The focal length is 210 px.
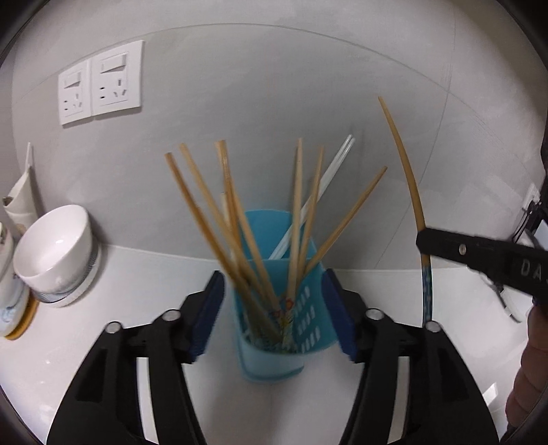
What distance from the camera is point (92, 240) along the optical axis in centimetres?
29.7

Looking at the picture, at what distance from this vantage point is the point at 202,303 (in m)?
0.083

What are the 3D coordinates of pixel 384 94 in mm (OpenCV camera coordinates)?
(138, -160, 195)

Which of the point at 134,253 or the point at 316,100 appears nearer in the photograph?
the point at 316,100

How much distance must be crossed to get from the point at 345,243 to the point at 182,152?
0.928 feet

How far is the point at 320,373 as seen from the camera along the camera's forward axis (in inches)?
9.78

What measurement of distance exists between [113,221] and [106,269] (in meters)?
0.110

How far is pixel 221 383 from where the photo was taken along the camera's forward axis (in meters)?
0.223

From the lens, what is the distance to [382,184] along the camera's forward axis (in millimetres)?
272

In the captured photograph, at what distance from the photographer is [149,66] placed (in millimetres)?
165

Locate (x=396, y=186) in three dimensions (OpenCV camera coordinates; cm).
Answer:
(18.7, -5.7, 27.4)

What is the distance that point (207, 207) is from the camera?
0.291 meters

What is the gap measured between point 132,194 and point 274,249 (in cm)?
23.3

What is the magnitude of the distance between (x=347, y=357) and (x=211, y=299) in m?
0.291

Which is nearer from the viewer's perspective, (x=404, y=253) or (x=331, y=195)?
(x=331, y=195)

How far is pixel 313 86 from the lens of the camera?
0.197m

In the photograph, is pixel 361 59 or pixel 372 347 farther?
pixel 361 59
